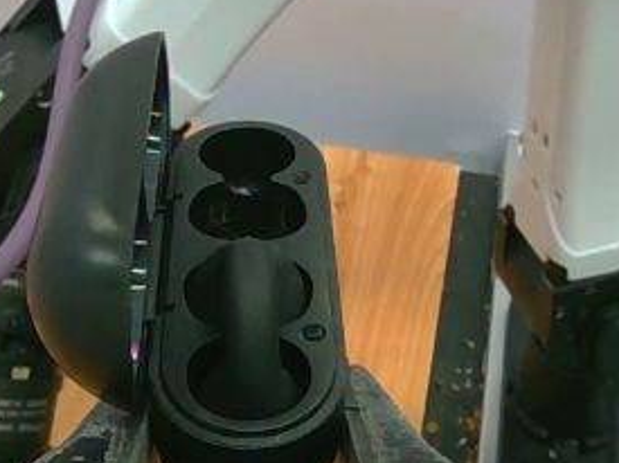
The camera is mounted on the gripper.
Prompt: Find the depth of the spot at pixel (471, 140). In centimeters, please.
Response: 84.9 centimetres.

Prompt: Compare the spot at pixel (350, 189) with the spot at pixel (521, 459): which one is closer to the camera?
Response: The spot at pixel (521, 459).

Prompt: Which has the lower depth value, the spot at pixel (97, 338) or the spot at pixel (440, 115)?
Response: The spot at pixel (97, 338).

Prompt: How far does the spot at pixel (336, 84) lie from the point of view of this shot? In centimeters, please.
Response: 84.1 centimetres.

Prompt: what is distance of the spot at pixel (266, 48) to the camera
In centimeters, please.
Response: 83.3 centimetres.

